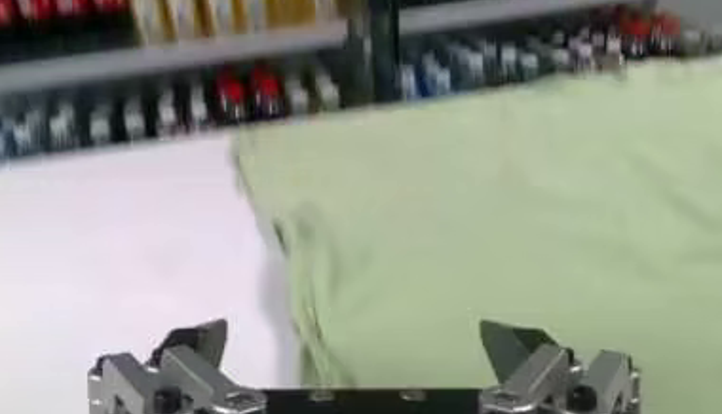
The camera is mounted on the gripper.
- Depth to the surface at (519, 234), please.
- approx. 45.9 centimeters
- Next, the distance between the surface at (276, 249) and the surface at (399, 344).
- approx. 13.3 centimeters
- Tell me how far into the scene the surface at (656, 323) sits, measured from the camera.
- approx. 37.0 centimeters
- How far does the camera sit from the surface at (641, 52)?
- approx. 154.0 centimeters
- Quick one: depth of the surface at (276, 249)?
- approx. 45.6 centimeters
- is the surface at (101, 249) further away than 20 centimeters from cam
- yep
